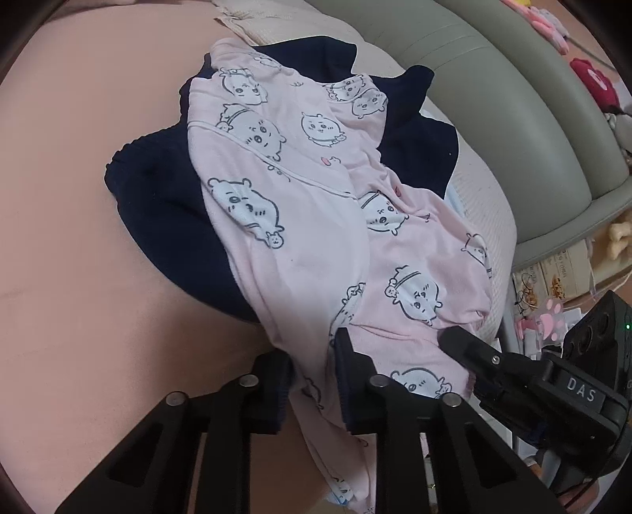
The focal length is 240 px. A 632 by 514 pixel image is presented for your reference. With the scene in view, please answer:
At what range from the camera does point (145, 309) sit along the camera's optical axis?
0.097m

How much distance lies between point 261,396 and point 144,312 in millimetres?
72

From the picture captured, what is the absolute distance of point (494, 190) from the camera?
297mm

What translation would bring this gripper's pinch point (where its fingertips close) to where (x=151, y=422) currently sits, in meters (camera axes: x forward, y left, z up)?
(-0.080, 0.048, -0.011)

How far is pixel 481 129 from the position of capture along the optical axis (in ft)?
1.155

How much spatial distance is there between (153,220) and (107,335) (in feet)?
0.206

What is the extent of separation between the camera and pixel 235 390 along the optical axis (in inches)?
2.72

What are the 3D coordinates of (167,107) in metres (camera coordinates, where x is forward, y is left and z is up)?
(0.139, 0.118, 0.133)

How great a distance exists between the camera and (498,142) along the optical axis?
0.339m

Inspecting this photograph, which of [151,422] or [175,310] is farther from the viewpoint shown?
[175,310]

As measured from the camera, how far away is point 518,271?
421 mm

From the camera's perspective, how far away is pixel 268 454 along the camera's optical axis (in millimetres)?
101

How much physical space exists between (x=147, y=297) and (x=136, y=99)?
0.168 meters

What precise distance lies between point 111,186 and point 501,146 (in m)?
0.600

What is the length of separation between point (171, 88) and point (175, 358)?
0.221 metres

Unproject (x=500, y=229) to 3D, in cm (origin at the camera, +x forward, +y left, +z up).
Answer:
(26.7, -27.1, 5.8)

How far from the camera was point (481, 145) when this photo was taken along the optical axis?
367mm

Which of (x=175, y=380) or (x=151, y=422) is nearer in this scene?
(x=151, y=422)

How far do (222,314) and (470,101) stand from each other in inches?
23.27

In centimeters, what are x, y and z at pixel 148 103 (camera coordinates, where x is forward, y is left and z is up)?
(12.9, 13.4, 13.6)

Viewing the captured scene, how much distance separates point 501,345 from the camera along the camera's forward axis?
0.972 ft

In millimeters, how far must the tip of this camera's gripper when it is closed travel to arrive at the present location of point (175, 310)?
73
